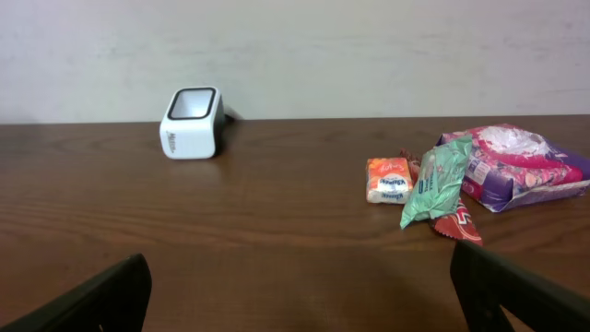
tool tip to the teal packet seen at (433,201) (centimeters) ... 26
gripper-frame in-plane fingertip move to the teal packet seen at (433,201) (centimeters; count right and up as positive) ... 15, -9
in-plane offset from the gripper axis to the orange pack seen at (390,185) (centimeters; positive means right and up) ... 12, -10
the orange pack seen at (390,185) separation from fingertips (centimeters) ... 29
